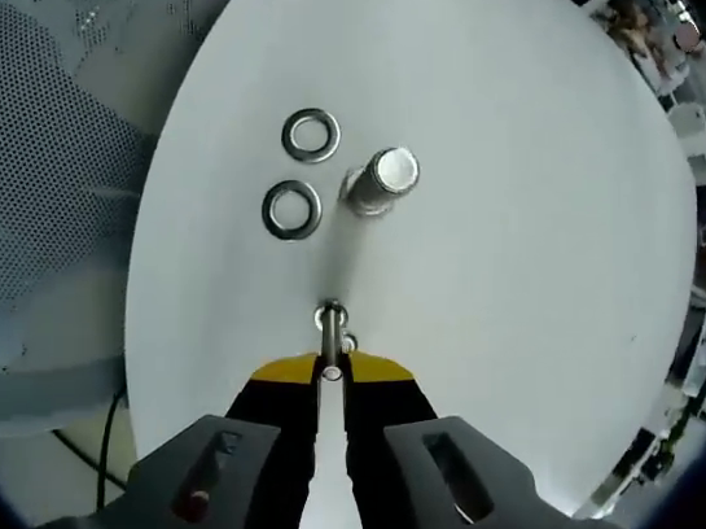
The washer near (303, 116) lies at roughly 16.6 cm from the camera.
The physical width of the washer near (303, 116) comes out to 3.6 cm.
